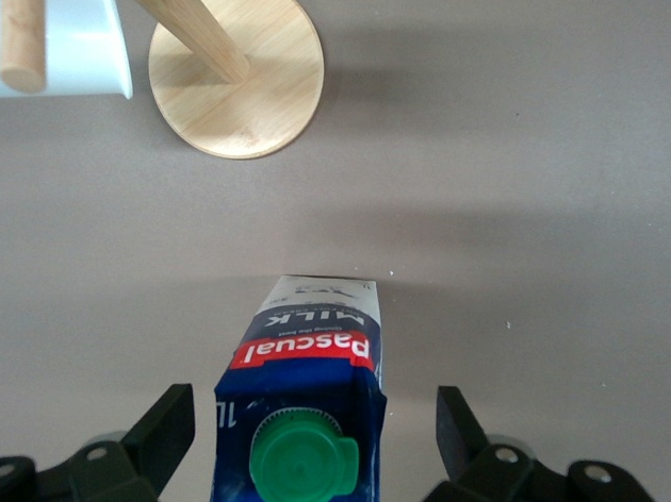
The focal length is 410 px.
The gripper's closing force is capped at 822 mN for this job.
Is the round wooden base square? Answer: No, the wooden base is round.
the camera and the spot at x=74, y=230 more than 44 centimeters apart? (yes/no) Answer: no
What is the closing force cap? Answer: 822 mN
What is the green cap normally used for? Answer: Closing and opening the carton
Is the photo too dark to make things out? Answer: No, the lighting is bright enough to see the objects clearly, with soft shadows on the surface.
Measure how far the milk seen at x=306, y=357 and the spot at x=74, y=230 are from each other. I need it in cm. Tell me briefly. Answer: 26.8 centimeters
